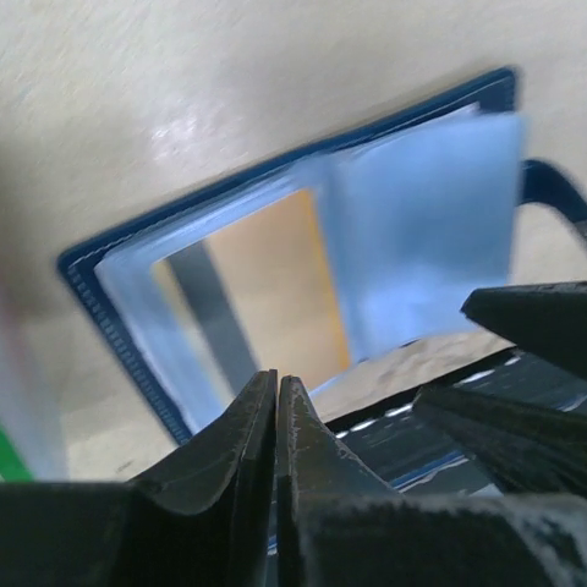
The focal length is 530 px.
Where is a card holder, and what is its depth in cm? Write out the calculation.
Location: (300, 268)
Endpoints: (114, 349), (555, 168)
Apparent size = sqrt((555 - 114)^2 + (349 - 168)^2) = 477 px
Actual size ≈ 17.3 cm
Distance from the camera = focal length * actual size / apparent size = 530 * 17.3 / 477 = 19.2 cm
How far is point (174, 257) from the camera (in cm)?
15.0
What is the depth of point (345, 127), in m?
0.165
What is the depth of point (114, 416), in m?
0.189
